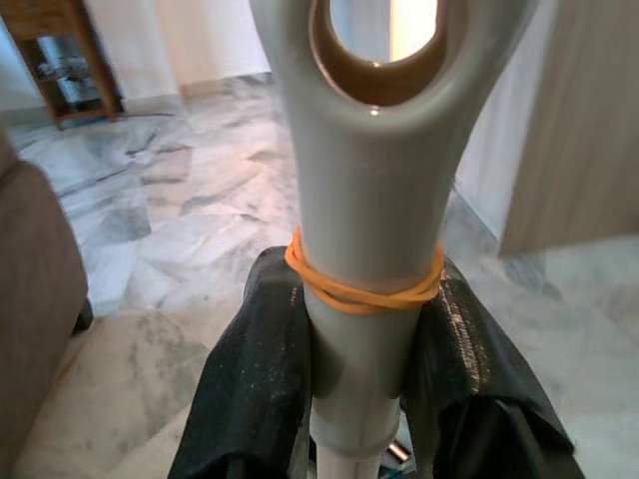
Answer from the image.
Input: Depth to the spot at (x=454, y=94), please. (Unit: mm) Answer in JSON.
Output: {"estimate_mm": 71}
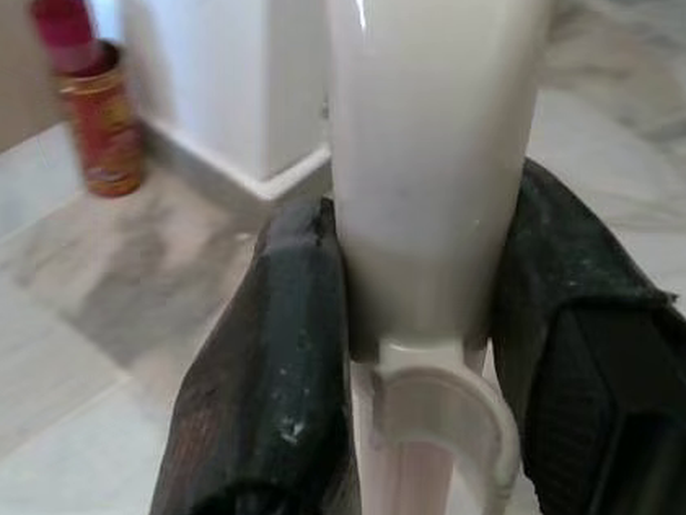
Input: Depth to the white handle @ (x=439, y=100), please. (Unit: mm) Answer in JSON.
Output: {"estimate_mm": 63}
